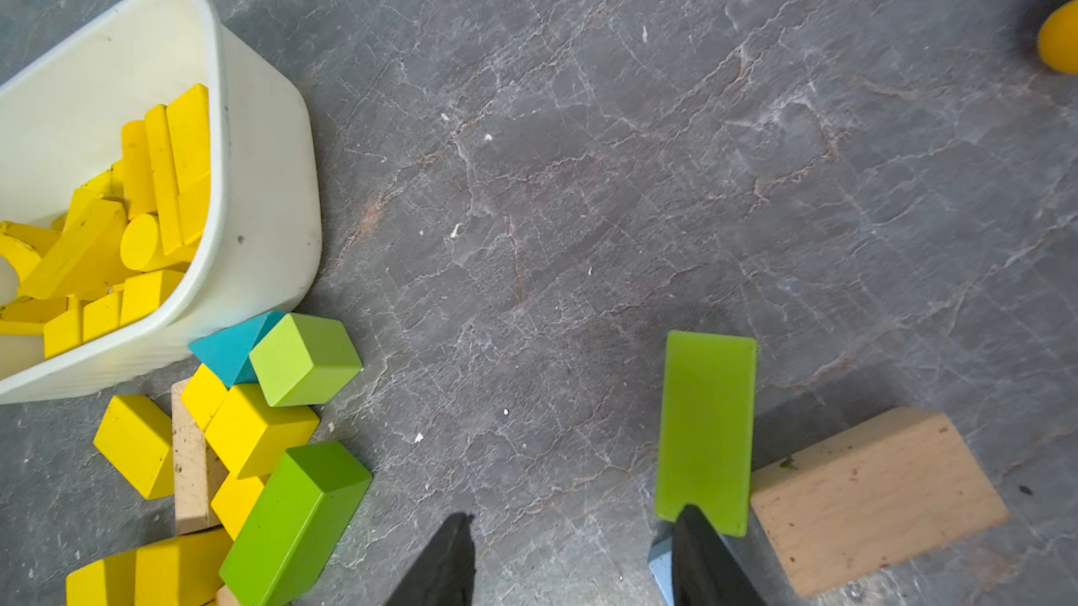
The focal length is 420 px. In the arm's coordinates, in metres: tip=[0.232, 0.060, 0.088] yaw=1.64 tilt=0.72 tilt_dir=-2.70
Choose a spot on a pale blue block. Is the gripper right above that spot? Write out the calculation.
Pale blue block: at (658, 567)
Where the gripper would land: (630, 479)
Gap right in the image ≈ 0.012 m
Gap up in the image ≈ -0.025 m
Image right, in the arm's axes = (cos(yaw), sin(yaw)) = (cos(1.64), sin(1.64)) = (-0.069, 0.998)
Image up, in the arm's axes = (-sin(yaw), cos(yaw)) = (-0.998, -0.069)
Move = gap right × image right + gap up × image up = 0.012 × (-0.069, 0.998) + (-0.025) × (-0.998, -0.069) = (0.024, 0.014) m
Target = tip + move = (0.232, 0.060) + (0.024, 0.014) = (0.256, 0.074) m
Distance to move = √(0.024² + 0.014²) = 0.028 m
Lined up (within 0.02 m)? 0.028 ≥ 0.02, so no
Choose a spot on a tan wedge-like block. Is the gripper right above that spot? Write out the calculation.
Tan wedge-like block: at (875, 501)
Where the gripper would land: (630, 479)
Gap right in the image ≈ 0.076 m
Gap up in the image ≈ 0.003 m
Image right, in the arm's axes = (cos(yaw), sin(yaw)) = (cos(1.64), sin(1.64)) = (-0.069, 0.998)
Image up, in the arm's axes = (-sin(yaw), cos(yaw)) = (-0.998, -0.069)
Move = gap right × image right + gap up × image up = 0.076 × (-0.069, 0.998) + 0.003 × (-0.998, -0.069) = (-0.008, 0.076) m
Target = tip + move = (0.232, 0.060) + (-0.008, 0.076) = (0.224, 0.136) m
Distance to move = √((-0.008)² + 0.076²) = 0.076 m
Lined up (within 0.02 m)? 0.076 ≥ 0.02, so no
